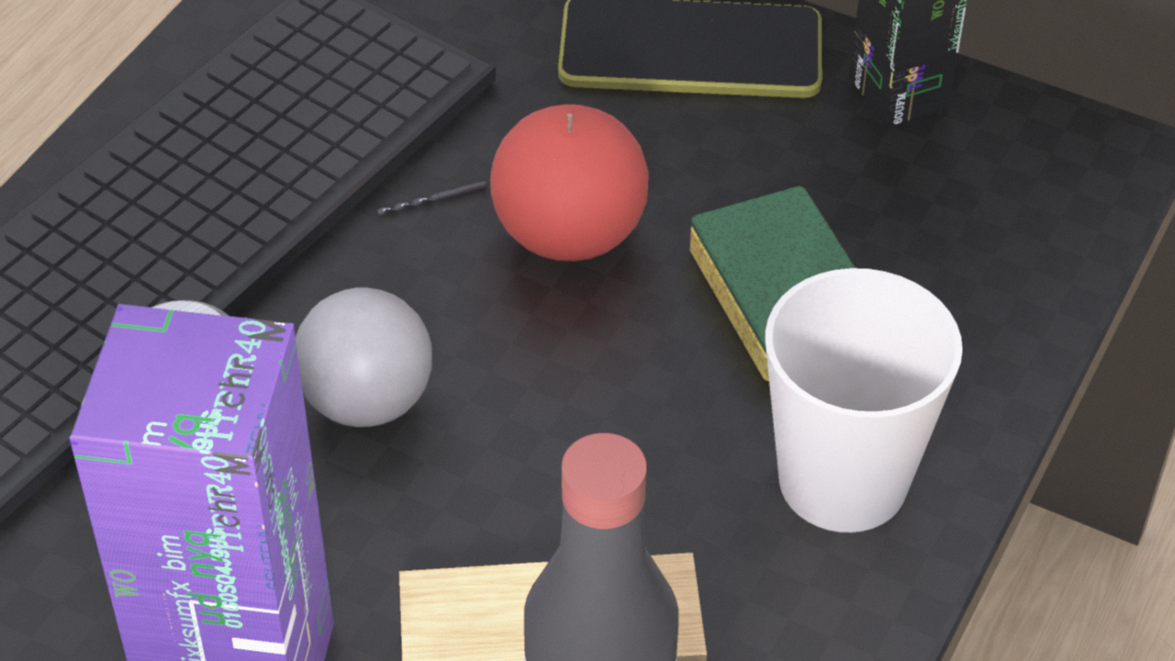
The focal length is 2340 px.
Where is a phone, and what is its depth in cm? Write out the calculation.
Position in the image: (692, 47)
Edges: (561, 40), (821, 52)
Apparent span = sqrt((821 - 561)**2 + (52 - 40)**2) = 260 px
Actual span ~ 14.5 cm
Depth = focal length * actual span / apparent span = 2340 * 14.5 / 260 = 130.5 cm
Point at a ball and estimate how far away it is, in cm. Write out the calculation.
Position in the image: (363, 357)
Edges: (356, 289), (374, 425)
Apparent span = sqrt((374 - 356)**2 + (425 - 289)**2) = 137 px
Actual span ~ 6.5 cm
Depth = focal length * actual span / apparent span = 2340 * 6.5 / 137 = 111.0 cm
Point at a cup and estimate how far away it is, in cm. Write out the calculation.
Position in the image: (857, 367)
Edges: (794, 510), (891, 273)
Apparent span = sqrt((891 - 794)**2 + (510 - 273)**2) = 256 px
Actual span ~ 12.2 cm
Depth = focal length * actual span / apparent span = 2340 * 12.2 / 256 = 111.5 cm
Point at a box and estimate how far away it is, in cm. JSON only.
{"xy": [204, 489], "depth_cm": 88.2}
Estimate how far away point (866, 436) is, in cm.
102.7
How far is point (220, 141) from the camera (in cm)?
124.3
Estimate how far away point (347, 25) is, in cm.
130.8
